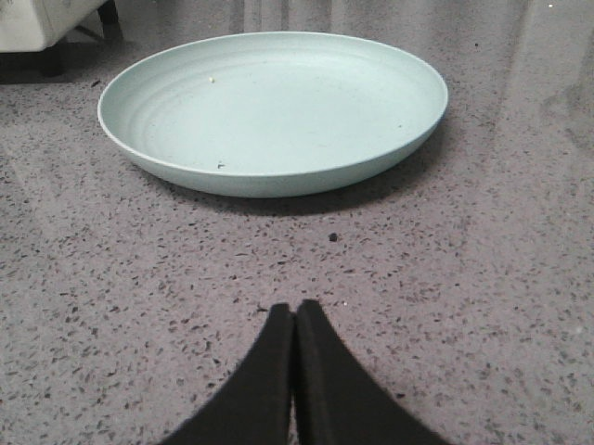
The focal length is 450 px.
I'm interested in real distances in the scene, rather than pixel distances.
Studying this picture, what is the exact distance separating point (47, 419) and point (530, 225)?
20.0 centimetres

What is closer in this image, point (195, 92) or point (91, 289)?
point (91, 289)

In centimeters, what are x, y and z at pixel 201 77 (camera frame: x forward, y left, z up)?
(33.1, 7.2, 9.8)

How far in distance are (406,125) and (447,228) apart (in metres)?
0.091

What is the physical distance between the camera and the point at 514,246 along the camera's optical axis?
0.639 feet

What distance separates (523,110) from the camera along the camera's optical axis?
0.967ft

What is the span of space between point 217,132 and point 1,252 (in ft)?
0.424

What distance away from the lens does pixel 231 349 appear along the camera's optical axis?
158mm

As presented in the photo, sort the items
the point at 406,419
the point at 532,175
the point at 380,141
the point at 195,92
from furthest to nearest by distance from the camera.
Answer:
the point at 195,92, the point at 380,141, the point at 532,175, the point at 406,419

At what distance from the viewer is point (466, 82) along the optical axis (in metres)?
0.333

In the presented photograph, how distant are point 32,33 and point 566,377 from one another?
36.7cm

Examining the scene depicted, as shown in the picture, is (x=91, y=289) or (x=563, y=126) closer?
(x=91, y=289)

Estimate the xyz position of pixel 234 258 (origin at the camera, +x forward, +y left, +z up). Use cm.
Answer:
(19.4, 2.8, -1.9)

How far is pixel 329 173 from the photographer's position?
0.199 m

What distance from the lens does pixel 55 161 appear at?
259 mm

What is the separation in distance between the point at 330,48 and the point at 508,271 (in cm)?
22.3

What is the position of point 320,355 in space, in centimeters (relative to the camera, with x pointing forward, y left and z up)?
(8.6, -0.4, -2.7)

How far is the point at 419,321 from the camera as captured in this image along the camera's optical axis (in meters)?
0.165

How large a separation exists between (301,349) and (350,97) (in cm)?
24.5

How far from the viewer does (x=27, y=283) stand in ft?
0.607

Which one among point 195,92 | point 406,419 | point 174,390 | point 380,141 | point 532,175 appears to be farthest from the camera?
point 195,92

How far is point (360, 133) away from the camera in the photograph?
0.272m
